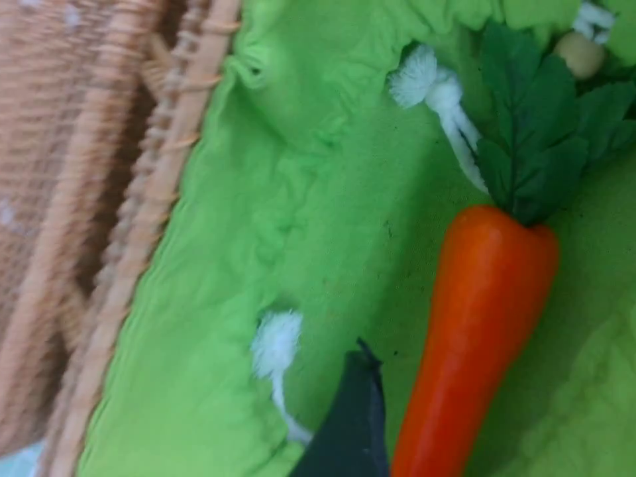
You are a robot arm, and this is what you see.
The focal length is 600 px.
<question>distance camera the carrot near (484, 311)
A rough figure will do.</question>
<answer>About 8 in.</answer>
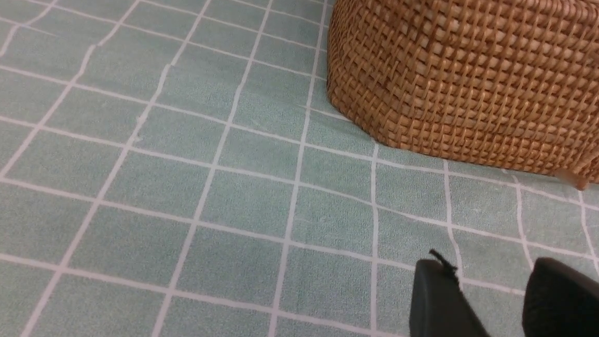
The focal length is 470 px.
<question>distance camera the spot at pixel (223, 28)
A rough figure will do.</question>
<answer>About 14 in.</answer>
